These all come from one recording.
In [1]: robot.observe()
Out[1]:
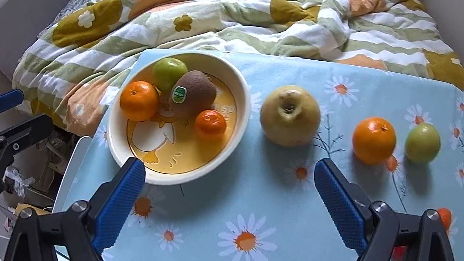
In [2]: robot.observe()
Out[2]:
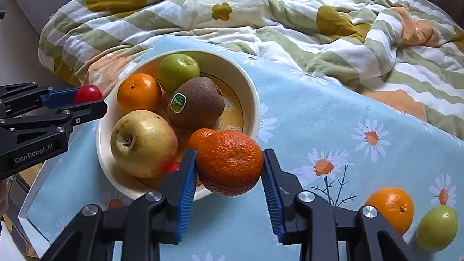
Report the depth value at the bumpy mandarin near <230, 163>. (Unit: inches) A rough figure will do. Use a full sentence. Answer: Judging by eye, the bumpy mandarin near <230, 163> is 4 inches from the camera.
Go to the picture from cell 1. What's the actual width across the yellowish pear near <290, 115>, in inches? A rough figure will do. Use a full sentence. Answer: The real-world width of the yellowish pear near <290, 115> is close to 3 inches.
